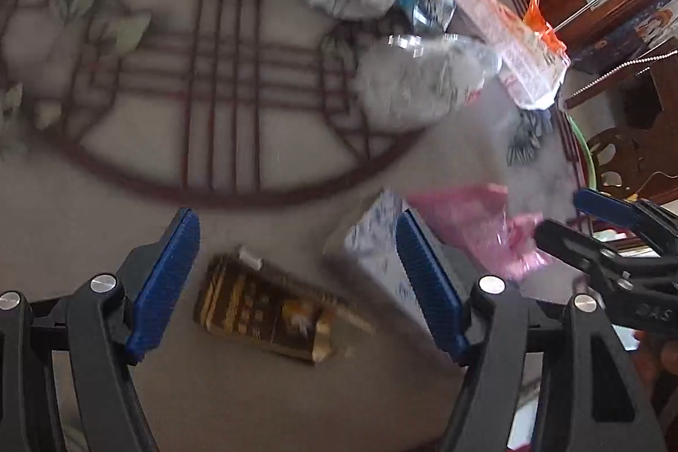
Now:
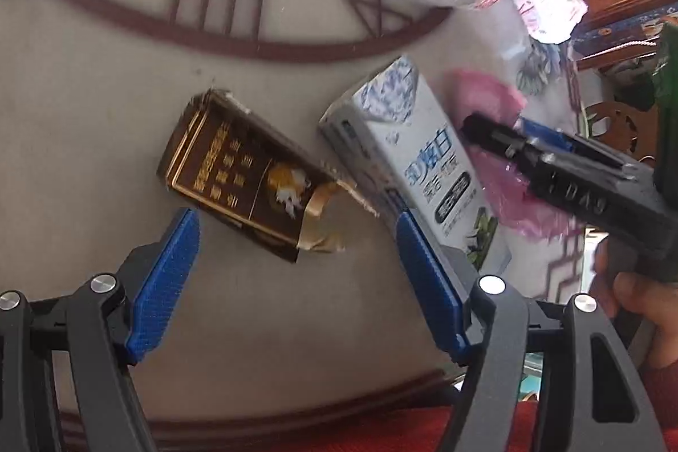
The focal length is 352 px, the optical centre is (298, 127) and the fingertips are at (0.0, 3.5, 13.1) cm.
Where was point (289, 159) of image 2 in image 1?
[297, 297]
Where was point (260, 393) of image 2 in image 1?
out of view
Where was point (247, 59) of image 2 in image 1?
[253, 210]
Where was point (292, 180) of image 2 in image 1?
[302, 308]
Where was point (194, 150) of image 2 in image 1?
[220, 298]
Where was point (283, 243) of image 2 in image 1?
[301, 355]
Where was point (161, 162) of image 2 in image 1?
[195, 307]
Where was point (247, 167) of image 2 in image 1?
[265, 303]
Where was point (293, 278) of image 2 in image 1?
[312, 377]
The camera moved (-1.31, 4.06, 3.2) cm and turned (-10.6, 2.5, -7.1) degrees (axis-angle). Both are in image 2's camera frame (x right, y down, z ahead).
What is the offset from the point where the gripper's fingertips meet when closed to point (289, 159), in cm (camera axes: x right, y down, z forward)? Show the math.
Match in image 1: (297, 297)
Lens distortion: too large to triangulate
Estimated depth ≈ 14.9 cm
Right of the camera = (x − centre x) × depth / focal length = (289 − 298) × 14.9 / 352 = -0.4 cm
Down from the camera = (y − centre y) × depth / focal length = (159 − 127) × 14.9 / 352 = 1.4 cm
Offset = (right, down, depth) − fingertips = (-0.4, 1.4, 14.9) − (0.0, 3.5, 13.1) = (-0.4, -2.1, 1.8) cm
Between the fingers? no
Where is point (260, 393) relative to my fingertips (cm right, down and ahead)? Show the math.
Match in image 1: out of view, so can't triangulate
Estimated depth ≈ 14.2 cm
Right of the camera ≈ -1.9 cm
Down from the camera ≈ 13.7 cm
Offset = (right, down, depth) − fingertips = (-1.9, 13.7, 14.2) − (0.0, 3.5, 13.1) = (-1.9, 10.2, 1.1) cm
Between the fingers? no
